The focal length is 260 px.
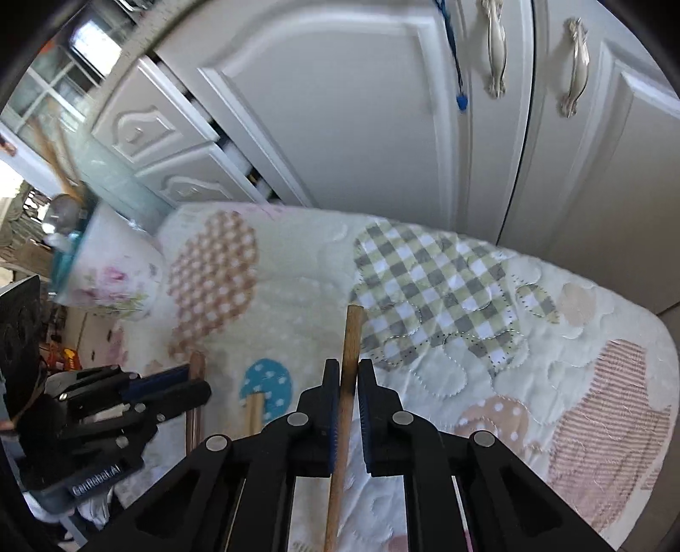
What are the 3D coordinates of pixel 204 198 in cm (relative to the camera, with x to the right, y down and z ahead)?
(-33.9, -25.3, 54.0)

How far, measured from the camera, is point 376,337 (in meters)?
0.146

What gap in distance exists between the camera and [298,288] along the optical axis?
173mm

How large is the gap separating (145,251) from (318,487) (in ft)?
0.895

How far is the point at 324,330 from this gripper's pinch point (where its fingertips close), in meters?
0.036

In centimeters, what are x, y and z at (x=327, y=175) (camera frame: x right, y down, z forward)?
(-2.6, -20.7, 39.4)

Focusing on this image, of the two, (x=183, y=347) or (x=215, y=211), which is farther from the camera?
(x=215, y=211)

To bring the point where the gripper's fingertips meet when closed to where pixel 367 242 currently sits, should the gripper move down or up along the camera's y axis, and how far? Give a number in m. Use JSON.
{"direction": "up", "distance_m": 0.075}

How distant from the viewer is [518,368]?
0.114m

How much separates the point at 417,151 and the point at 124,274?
0.355 meters

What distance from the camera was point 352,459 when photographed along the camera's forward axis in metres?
0.128

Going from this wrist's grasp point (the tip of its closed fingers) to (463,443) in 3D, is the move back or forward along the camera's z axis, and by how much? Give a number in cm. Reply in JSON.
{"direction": "back", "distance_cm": 6.1}

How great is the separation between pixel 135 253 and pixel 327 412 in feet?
0.830

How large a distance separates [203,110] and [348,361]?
44.2 cm

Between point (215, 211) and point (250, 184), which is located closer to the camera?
point (215, 211)

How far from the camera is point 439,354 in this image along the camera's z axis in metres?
0.132

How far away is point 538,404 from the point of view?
10.4 cm

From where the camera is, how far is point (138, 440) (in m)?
0.087

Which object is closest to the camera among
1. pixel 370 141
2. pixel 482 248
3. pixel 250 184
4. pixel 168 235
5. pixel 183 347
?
pixel 482 248

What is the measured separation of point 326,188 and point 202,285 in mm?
305

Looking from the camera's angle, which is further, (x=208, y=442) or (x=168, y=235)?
(x=168, y=235)

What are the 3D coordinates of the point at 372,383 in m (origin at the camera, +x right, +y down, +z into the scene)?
(0.012, 0.033, 0.100)

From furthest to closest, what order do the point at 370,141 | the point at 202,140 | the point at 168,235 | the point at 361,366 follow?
1. the point at 202,140
2. the point at 370,141
3. the point at 168,235
4. the point at 361,366

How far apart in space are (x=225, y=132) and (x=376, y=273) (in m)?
0.396

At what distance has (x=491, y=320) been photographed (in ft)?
0.415

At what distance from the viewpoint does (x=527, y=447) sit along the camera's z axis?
0.323ft

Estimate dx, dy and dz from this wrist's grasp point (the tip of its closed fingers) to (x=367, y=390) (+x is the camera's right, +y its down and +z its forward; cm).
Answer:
(0.8, -0.3, -3.3)
